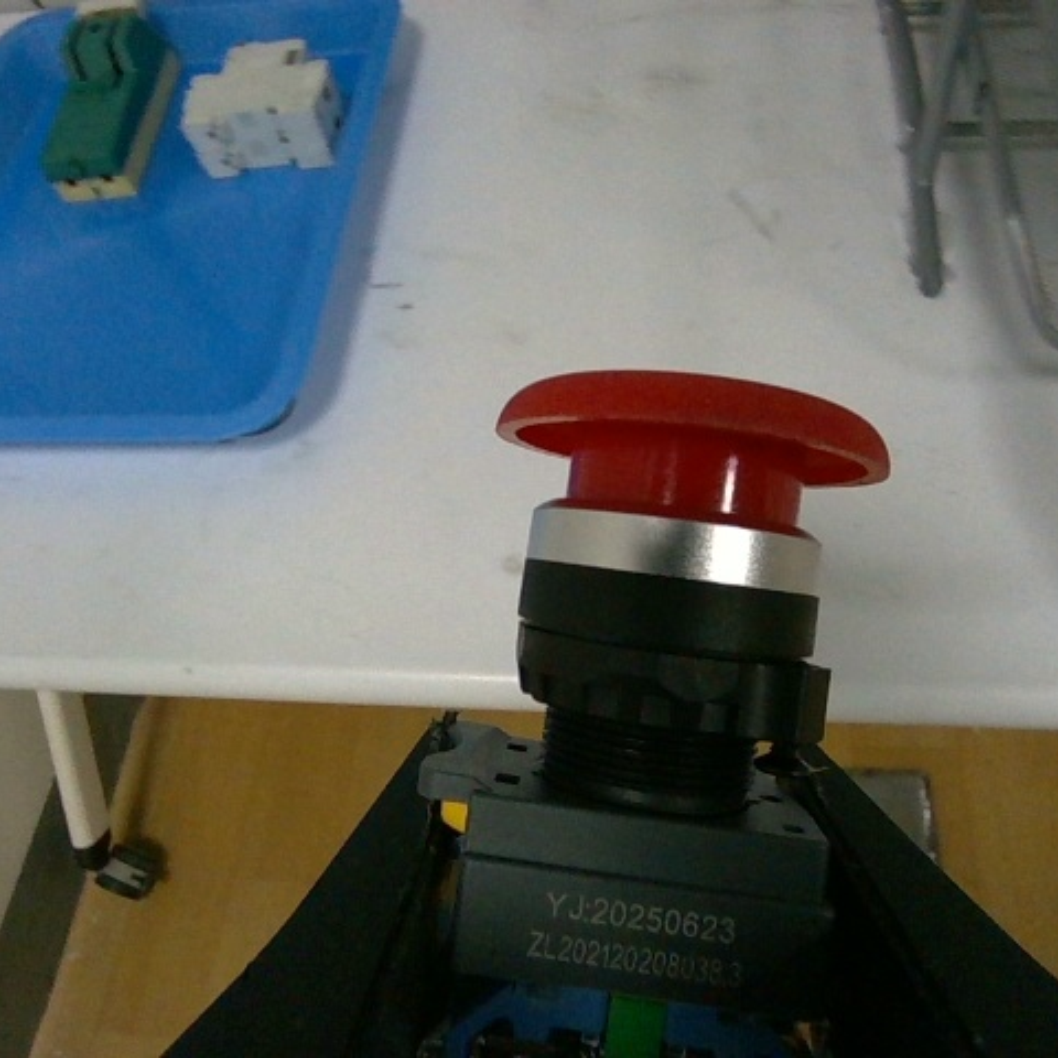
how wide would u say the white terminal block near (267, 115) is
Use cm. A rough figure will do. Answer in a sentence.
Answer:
The white terminal block near (267, 115) is roughly 9 centimeters across.
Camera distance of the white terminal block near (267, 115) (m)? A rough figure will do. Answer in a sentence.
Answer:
From the viewpoint of this photo, the white terminal block near (267, 115) is 0.48 meters away.
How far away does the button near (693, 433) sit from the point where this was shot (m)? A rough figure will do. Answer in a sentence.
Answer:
The camera sees the button near (693, 433) at a depth of 0.08 meters.
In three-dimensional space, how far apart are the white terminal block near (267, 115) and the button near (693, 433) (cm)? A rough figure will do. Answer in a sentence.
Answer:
Measured in 3D, the distance from the white terminal block near (267, 115) to the button near (693, 433) is 48 centimeters.
